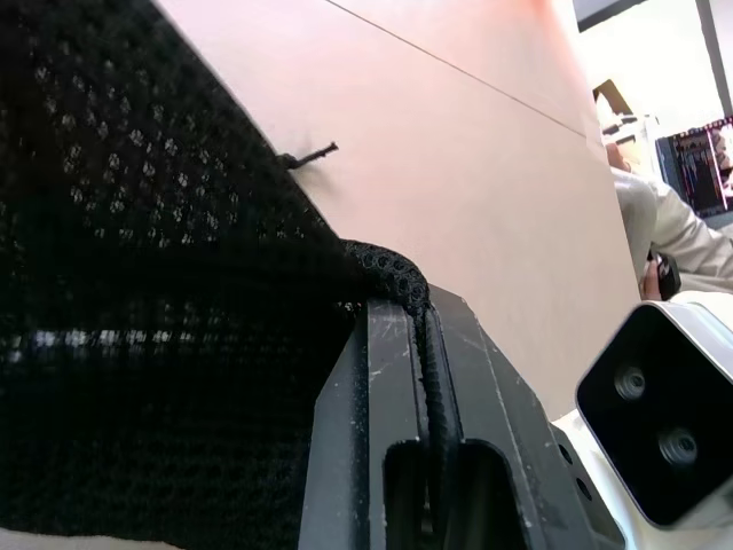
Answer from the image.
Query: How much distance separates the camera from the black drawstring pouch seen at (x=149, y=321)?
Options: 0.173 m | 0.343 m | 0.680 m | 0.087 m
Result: 0.087 m
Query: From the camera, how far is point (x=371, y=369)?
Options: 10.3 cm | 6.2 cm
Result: 6.2 cm
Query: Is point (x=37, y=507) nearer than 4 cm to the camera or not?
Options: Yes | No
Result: No
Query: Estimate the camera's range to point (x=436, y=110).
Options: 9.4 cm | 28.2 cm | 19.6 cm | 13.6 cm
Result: 28.2 cm
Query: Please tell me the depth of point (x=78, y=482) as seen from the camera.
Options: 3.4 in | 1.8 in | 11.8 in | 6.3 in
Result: 3.4 in
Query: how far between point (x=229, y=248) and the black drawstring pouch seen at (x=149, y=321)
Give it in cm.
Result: 2.3 cm
